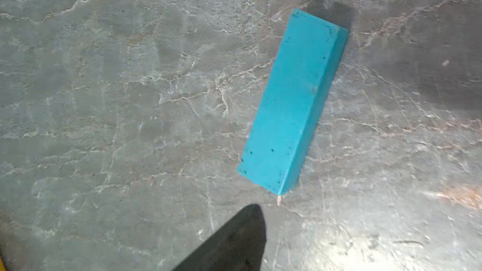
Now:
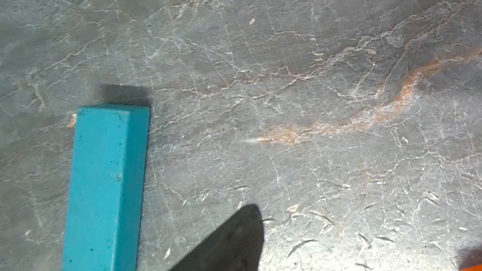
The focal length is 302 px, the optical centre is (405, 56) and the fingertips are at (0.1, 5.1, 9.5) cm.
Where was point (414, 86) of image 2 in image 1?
out of view
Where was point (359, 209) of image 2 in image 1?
out of view
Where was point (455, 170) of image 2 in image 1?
out of view
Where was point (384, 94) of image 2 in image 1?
out of view
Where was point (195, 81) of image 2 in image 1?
[377, 116]
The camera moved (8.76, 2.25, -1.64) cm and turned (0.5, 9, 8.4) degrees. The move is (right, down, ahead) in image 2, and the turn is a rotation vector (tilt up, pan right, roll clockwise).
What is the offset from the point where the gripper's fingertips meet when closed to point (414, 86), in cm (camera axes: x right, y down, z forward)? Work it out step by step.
Same point in image 1: out of view, so can't triangulate
Depth ≈ 17.5 cm
Right of the camera = (x - centre x) * depth / focal length = (414 - 405) * 17.5 / 302 = 0.5 cm
Down from the camera = (y - centre y) * depth / focal length = (86 - 56) * 17.5 / 302 = 1.7 cm
From the fingertips = (right, down, depth) - fingertips = (0.5, 1.7, 17.5) - (0.1, 5.1, 9.5) = (0.4, -3.4, 8.0) cm
If I closed now, would that point be between the fingertips? no
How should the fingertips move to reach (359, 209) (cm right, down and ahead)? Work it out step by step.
Same point in image 1: out of view, so can't triangulate
Depth ≈ 17.2 cm
Right of the camera ≈ -2.6 cm
Down from the camera ≈ 8.1 cm
From the fingertips = (right, down, depth) - fingertips = (-2.6, 8.1, 17.2) - (0.1, 5.1, 9.5) = (-2.7, 3.0, 7.7) cm
If I closed now, would that point be between the fingertips? no
